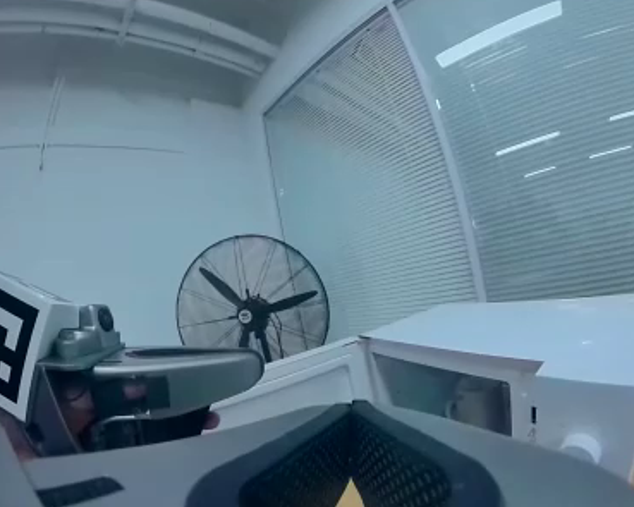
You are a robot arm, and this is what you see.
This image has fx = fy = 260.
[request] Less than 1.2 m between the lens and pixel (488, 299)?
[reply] Yes.
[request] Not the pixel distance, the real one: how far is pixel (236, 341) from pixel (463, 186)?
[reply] 1.20 m.
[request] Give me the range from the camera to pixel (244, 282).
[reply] 1.26 m.
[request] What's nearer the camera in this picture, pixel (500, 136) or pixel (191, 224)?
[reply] Pixel (500, 136).
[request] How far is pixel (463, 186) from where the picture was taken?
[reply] 0.84 m.
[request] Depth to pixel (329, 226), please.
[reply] 1.35 m.
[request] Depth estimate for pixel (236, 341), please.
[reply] 1.22 m.
